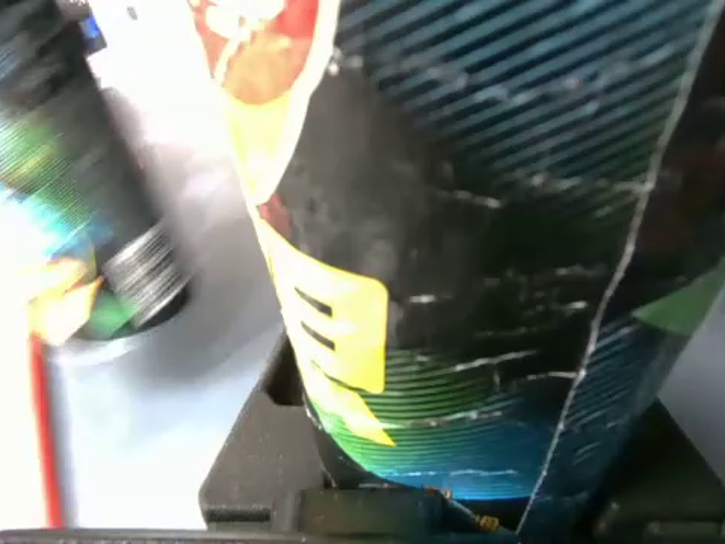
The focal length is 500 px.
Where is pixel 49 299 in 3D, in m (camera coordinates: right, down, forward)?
(-0.109, 0.010, 0.180)

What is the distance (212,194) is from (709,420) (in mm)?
334

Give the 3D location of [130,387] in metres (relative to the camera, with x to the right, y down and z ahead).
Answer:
(-0.117, 0.059, 0.260)

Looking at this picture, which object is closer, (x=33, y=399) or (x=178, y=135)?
(x=33, y=399)

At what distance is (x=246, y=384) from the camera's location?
251mm

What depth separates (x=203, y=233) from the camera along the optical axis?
0.339 meters

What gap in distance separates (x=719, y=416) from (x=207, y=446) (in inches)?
9.08

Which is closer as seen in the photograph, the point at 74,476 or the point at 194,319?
the point at 74,476

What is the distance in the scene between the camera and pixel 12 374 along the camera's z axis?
272 millimetres

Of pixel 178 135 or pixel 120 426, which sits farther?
pixel 178 135

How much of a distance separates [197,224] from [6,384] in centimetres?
14.0

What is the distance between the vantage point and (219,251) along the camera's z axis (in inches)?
12.80

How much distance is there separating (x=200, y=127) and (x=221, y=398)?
282mm

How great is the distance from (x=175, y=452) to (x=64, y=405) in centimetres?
7.0

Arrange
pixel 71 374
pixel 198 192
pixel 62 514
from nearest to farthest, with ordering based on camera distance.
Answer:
pixel 62 514
pixel 71 374
pixel 198 192

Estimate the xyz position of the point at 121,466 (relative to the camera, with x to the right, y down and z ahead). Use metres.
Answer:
(-0.108, 0.088, 0.230)

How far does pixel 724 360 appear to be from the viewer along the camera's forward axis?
220mm

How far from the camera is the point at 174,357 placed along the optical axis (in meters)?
0.270

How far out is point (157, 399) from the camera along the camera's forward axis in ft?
0.830

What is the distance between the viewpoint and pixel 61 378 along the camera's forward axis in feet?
0.882

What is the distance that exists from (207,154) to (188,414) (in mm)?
239

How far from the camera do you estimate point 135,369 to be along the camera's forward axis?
26.8cm

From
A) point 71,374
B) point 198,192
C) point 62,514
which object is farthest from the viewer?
point 198,192
